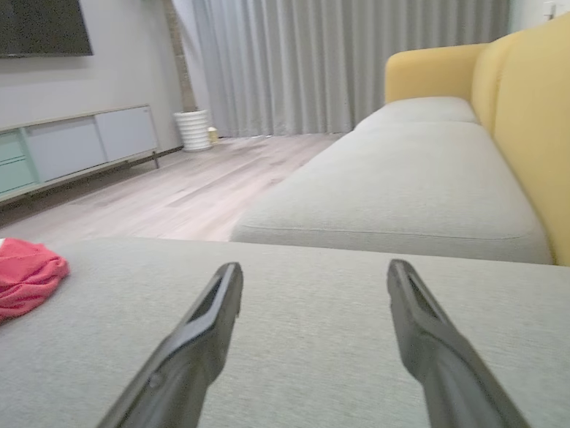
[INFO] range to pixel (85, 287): 0.427 m
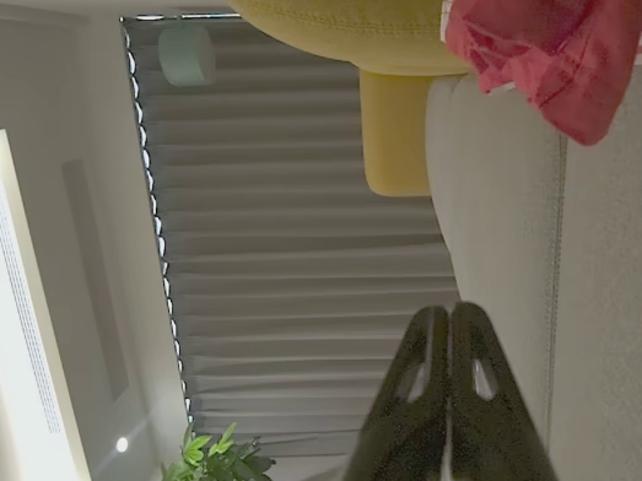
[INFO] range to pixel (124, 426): 4.141 m
